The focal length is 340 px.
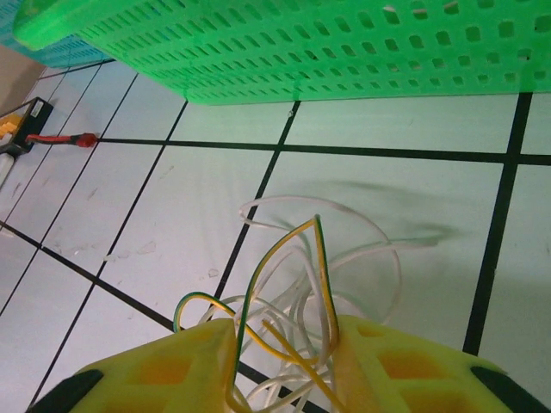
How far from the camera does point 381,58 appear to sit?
11.6 cm

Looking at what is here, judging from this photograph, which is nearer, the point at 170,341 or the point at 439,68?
the point at 170,341

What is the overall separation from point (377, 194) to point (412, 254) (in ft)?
0.09

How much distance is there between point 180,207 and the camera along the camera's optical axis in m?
0.20

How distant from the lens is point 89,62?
39.4cm

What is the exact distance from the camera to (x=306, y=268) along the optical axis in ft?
0.44

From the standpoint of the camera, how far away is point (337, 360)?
0.09 metres

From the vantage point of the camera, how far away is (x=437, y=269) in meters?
0.11

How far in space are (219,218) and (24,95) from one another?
1.716ft

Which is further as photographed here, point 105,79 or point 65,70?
point 65,70

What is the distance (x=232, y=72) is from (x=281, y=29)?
0.05m

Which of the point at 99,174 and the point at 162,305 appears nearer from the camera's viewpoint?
the point at 162,305

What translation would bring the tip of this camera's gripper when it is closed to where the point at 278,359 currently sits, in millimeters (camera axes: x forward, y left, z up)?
(34, 1, -21)

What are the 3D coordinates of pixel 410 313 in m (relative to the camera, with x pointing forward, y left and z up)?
(0.110, -0.044, -0.034)

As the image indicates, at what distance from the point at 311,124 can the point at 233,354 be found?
0.12m

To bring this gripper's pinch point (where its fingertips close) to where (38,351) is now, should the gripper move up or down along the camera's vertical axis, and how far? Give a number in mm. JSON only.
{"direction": "down", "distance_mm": 54}

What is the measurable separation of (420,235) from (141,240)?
0.510 feet

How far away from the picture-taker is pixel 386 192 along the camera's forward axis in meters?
0.13

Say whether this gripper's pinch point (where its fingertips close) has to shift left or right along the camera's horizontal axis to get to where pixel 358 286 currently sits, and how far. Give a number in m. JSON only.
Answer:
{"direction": "right", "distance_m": 0.028}

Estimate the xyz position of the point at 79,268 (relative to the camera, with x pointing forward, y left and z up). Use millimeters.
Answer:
(226, 131, -39)

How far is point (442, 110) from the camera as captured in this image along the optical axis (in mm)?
134

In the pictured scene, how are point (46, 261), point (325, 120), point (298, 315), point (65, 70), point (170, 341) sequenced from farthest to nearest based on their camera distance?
1. point (65, 70)
2. point (46, 261)
3. point (325, 120)
4. point (298, 315)
5. point (170, 341)

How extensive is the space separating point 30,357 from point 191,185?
151 mm

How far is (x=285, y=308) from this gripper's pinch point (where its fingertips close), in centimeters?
4.0

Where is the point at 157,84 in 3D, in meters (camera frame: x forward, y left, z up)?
(0.280, 0.097, 0.104)

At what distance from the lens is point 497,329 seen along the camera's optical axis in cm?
9.6

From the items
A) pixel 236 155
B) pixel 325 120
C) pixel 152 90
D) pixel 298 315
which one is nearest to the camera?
pixel 298 315
